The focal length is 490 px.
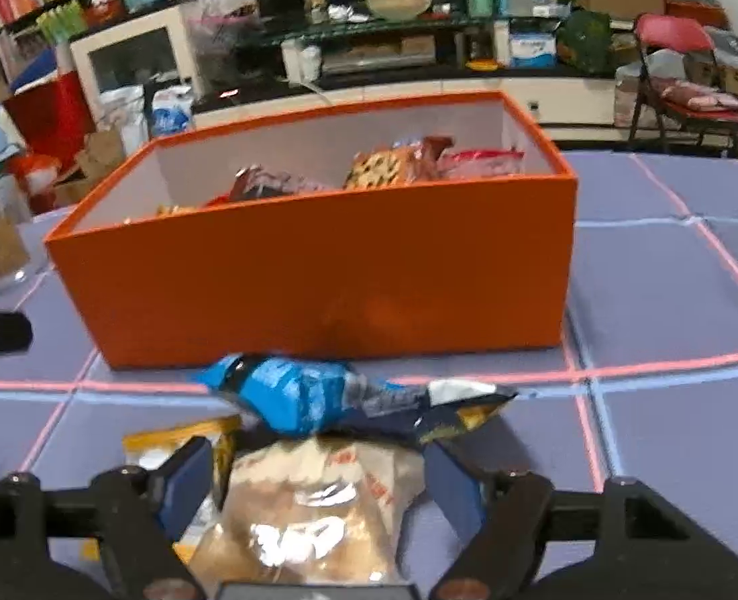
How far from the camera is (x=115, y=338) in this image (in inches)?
10.97

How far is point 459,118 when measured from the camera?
354mm

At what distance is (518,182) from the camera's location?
0.688ft

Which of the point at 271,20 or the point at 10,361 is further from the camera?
the point at 271,20

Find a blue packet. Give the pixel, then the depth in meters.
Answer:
(304, 396), 0.194 meters

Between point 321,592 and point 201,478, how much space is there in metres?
0.069

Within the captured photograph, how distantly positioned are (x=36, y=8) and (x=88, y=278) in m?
2.215

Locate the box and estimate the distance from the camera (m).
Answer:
(325,282), 0.247 m

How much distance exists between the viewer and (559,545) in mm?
158

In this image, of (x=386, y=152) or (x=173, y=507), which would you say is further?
(x=386, y=152)

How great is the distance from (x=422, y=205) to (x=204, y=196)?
246 mm

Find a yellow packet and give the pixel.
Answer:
(170, 440)

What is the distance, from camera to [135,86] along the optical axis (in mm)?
1543

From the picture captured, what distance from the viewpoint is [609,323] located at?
277 mm

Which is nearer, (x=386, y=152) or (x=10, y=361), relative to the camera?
(x=386, y=152)

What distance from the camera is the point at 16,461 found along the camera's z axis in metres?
0.235

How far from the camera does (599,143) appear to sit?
1.494m

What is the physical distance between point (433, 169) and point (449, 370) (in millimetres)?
107

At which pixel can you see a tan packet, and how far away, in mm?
(318, 511), 158 mm

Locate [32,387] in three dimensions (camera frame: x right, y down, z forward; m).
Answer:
(-0.236, 0.060, 0.291)

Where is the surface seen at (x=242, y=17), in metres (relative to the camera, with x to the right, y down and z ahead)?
(-0.413, -0.989, 1.496)
